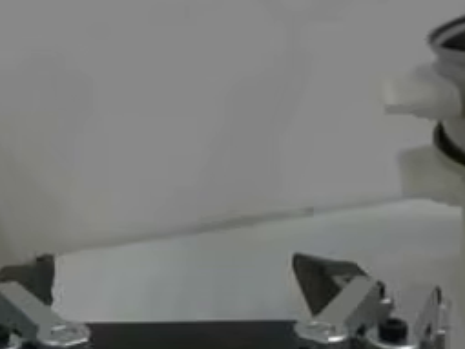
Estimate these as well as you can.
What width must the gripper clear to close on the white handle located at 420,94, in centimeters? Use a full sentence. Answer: A gripper closing on the white handle located at 420,94 needs an opening of about 5 centimeters.
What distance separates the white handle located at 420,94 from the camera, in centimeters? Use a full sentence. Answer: The white handle located at 420,94 has a depth from the camera of 39 centimeters.
